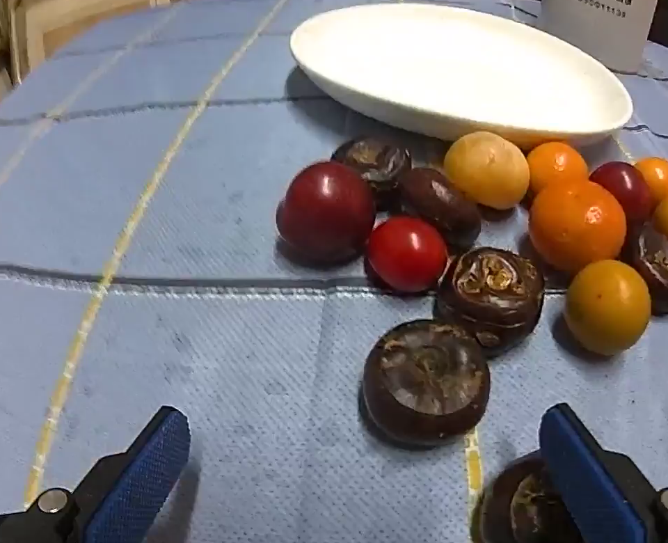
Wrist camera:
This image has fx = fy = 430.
hey which is further back, the small red tomato seen at (406,254) or the spot at pixel (371,370)
=> the small red tomato seen at (406,254)
delta depth the spot at pixel (181,214) vs the spot at pixel (536,536) in cm?
=> around 12.0 centimetres
Give me the range from the camera to the spot at pixel (514,218). Answer in cm.
=> around 20.3 centimetres
What's the as-the-crow-flies distance from the small red tomato seen at (406,254) to the spot at pixel (514,218) in cm?
=> around 8.1 centimetres
Straight-line distance, the spot at pixel (371,370) to the spot at pixel (221,528) in cm?
=> around 7.1 centimetres
in the picture how much farther away the spot at pixel (521,84) is than the spot at pixel (463,272)
Answer in cm.
=> around 15.1 centimetres
Guess how far the spot at pixel (221,528) is from the lens. Answer in cm.
=> around 11.4 centimetres
How far apart, point to point, are the spot at pixel (181,214) and the spot at pixel (536,536) in cm?
=> around 20.5 centimetres
